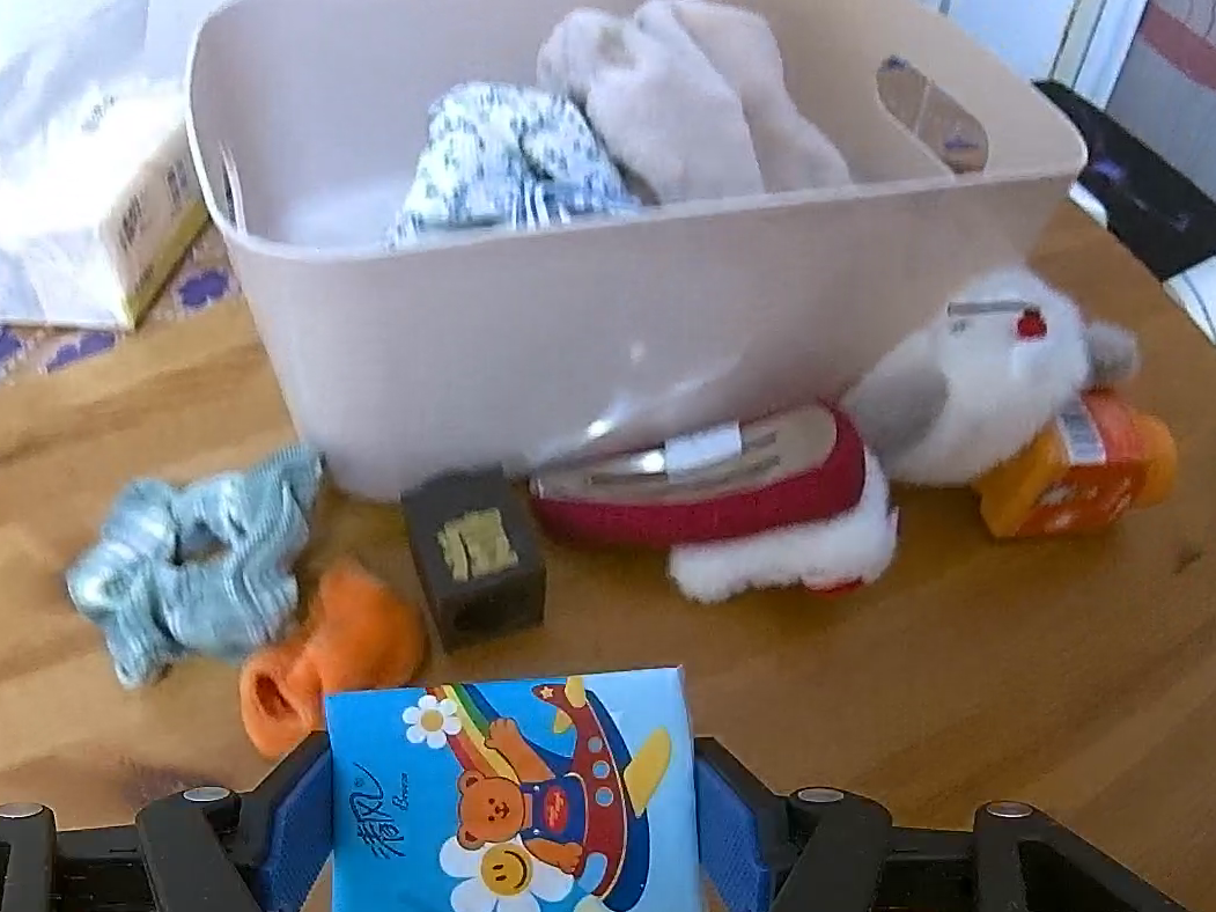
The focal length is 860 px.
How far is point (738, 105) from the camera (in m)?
0.260
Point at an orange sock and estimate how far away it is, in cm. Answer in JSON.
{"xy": [336, 659], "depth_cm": 22.9}
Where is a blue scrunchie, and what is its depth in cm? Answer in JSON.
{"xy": [185, 566], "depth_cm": 25.9}
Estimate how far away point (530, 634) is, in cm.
27.1
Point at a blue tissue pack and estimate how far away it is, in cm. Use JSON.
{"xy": [515, 809], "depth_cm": 12.5}
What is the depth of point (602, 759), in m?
0.127
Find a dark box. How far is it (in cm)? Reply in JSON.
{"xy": [474, 554], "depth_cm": 24.3}
